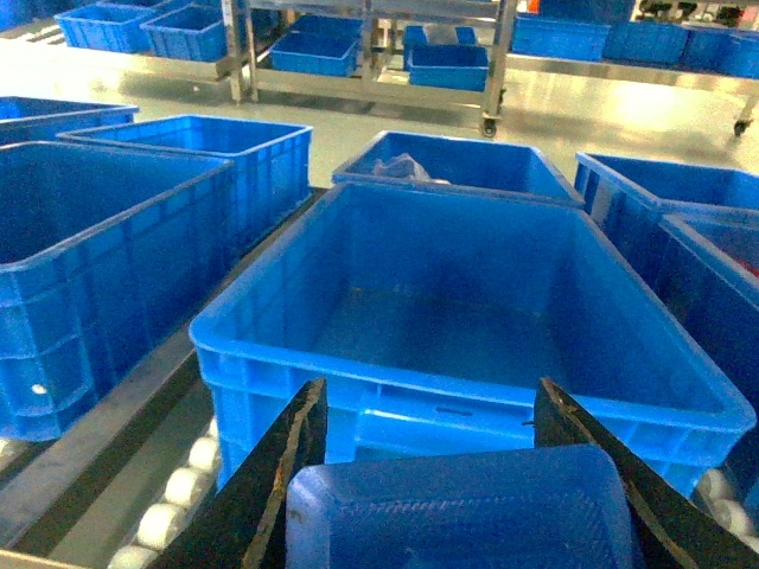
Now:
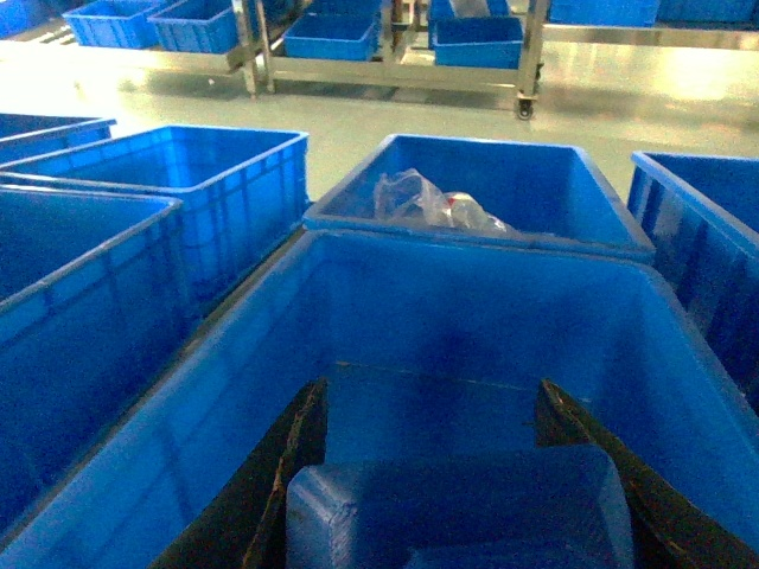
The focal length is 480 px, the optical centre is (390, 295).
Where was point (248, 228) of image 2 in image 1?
[268, 196]
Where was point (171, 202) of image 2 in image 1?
[225, 161]
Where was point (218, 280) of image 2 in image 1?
[247, 233]
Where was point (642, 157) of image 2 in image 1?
[583, 155]
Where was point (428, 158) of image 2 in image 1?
[414, 152]
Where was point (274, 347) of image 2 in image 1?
[323, 250]
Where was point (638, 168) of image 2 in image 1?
[580, 165]
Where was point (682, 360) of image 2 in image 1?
[597, 253]
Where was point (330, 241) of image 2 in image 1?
[354, 189]
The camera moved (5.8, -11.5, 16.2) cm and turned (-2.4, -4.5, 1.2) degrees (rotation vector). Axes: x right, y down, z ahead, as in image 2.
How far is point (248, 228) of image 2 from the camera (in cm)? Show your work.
Same point in image 1: (268, 196)
Lens distortion: small
With the camera's turn undone = (268, 196) rotated by (2.4, 4.5, -1.2) degrees = (304, 179)
Shift in x = 304 − 248 = 56 px
Pixels from centre = 304 − 390 = -86 px
Depth = (focal length × move right − pixels from centre × move ahead) / shift = (480 × 5.8 − (-86) × 16.2) / 56 = (2784 − (-1393.2)) / 56 = 4177.2 / 56 = 74.6 cm
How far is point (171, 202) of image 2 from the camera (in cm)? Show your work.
Same point in image 1: (225, 161)
Lens distortion: small
With the camera's turn undone = (225, 161) rotated by (2.4, 4.5, -1.2) degrees = (261, 146)
Shift in x = 261 − 171 = 90 px
Pixels from centre = 261 − 390 = -129 px
Depth = (focal length × move right − pixels from centre × move ahead) / shift = (480 × 5.8 − (-129) × 16.2) / 90 = (2784 − (-2089.8)) / 90 = 4873.8 / 90 = 54.2 cm
